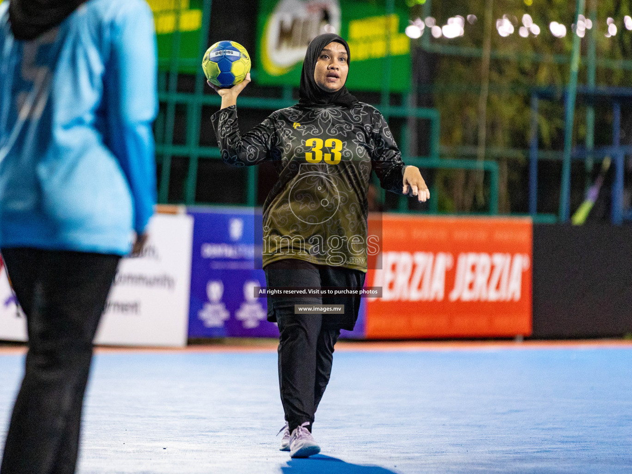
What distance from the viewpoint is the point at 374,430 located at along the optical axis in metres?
9.84

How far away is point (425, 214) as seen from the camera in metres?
24.4

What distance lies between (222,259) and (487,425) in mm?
9909

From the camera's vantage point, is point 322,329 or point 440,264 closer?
point 322,329

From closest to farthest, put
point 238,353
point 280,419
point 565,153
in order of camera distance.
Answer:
point 280,419
point 238,353
point 565,153

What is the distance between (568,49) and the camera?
1095 inches

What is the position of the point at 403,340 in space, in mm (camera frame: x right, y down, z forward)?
(1070, 1265, 22327)

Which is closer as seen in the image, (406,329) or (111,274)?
(111,274)

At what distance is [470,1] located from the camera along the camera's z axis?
1079 inches

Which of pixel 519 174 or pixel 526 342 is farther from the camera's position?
pixel 519 174

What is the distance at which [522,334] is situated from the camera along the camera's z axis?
73.9ft

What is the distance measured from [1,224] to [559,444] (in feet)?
15.1

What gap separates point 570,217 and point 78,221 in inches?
893

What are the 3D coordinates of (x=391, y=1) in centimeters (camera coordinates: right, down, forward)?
(106, -332, 2569)

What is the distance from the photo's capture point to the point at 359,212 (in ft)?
28.6

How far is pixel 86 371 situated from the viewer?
17.2 feet

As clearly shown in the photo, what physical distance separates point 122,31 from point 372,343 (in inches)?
656

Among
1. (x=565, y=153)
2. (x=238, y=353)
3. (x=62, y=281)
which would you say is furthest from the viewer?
(x=565, y=153)

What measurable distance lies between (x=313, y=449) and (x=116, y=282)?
1058cm

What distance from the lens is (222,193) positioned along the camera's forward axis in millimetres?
25064

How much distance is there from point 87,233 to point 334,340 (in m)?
3.96

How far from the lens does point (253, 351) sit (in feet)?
64.2

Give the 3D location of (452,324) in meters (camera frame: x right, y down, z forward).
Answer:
(1.62, 1.05, 21.75)
